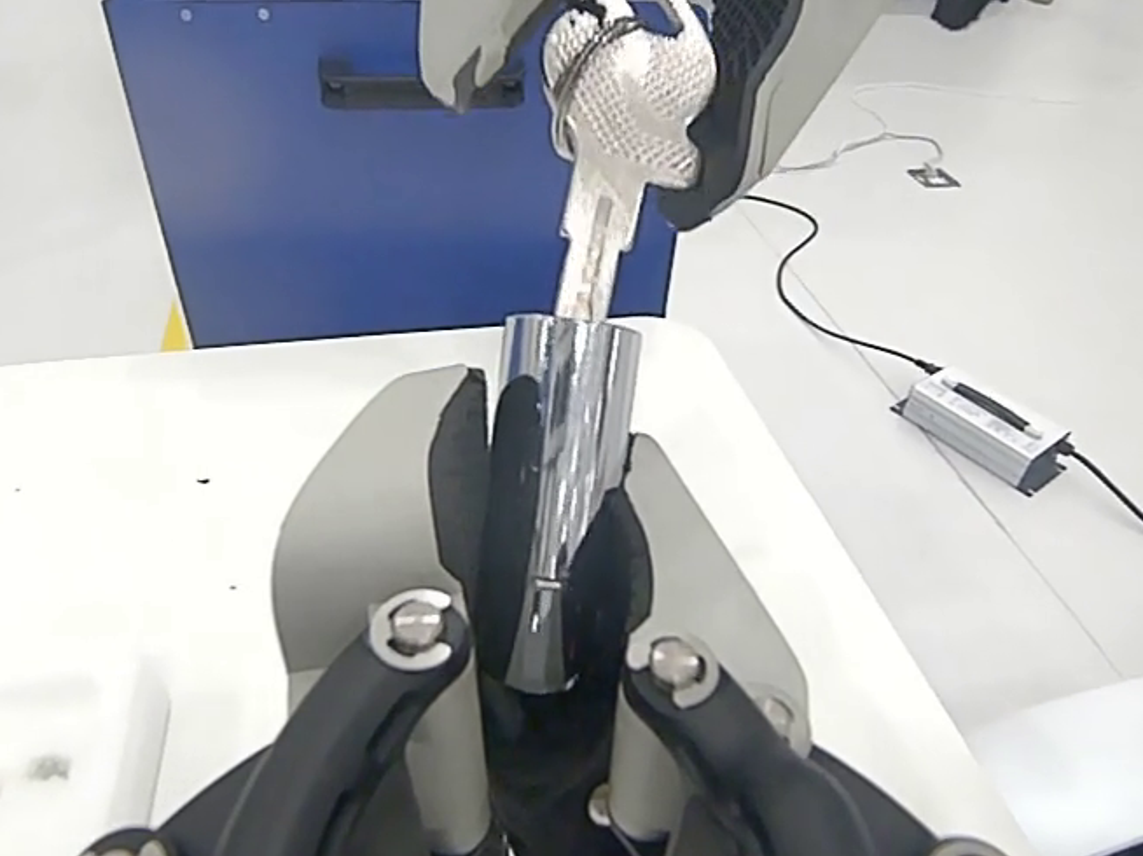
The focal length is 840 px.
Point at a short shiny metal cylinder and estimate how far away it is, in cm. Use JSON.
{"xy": [577, 362], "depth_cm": 11.1}
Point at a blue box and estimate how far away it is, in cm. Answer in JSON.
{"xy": [322, 196], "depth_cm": 61.9}
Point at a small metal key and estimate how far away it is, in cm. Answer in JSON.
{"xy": [624, 74], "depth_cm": 10.3}
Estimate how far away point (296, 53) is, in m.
0.56
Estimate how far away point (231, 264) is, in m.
0.64
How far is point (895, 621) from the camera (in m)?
1.21
